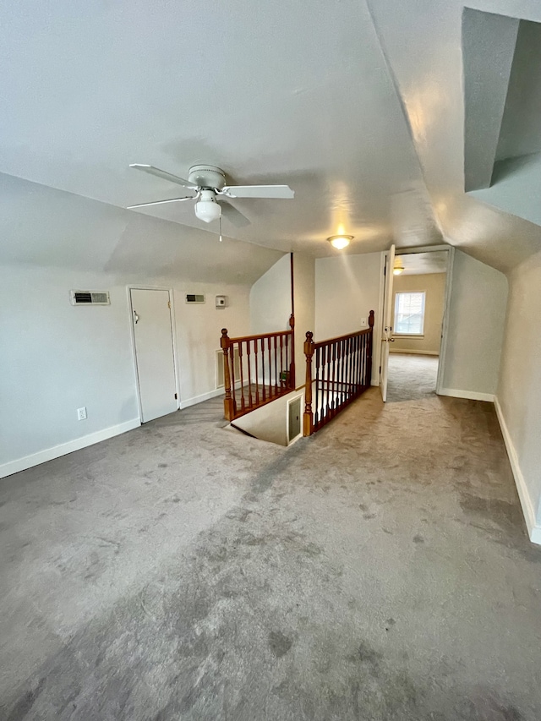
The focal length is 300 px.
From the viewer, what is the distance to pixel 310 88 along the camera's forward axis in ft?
3.84

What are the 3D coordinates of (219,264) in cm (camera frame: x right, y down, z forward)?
(-71, -132, 417)

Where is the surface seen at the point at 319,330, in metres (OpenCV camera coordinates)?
(0.89, -0.54, 5.50)

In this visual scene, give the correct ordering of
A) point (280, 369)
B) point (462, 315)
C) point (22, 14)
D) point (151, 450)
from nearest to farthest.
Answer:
point (22, 14) < point (151, 450) < point (462, 315) < point (280, 369)

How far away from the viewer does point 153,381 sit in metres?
3.79

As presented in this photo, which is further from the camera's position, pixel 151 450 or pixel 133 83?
pixel 151 450

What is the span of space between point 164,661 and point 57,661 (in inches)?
17.2

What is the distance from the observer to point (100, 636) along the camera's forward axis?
1306mm

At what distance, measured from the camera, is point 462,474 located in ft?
8.04

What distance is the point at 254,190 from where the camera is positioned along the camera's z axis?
1.72 meters

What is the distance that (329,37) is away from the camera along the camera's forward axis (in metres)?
0.96

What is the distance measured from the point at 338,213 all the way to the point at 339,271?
2.44 m

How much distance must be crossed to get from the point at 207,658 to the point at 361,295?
4.76m

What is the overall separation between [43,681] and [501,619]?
6.29ft

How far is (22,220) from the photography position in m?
2.21

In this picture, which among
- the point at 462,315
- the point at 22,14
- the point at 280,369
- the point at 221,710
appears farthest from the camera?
the point at 280,369

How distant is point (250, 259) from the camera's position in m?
4.43

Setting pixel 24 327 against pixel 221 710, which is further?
pixel 24 327

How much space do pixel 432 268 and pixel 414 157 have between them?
5.85 metres

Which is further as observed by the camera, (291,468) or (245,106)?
(291,468)

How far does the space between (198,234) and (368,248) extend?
2538 mm

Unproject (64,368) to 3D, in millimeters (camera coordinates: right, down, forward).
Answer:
(-1992, 74, 2918)

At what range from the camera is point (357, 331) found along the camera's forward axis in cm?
473
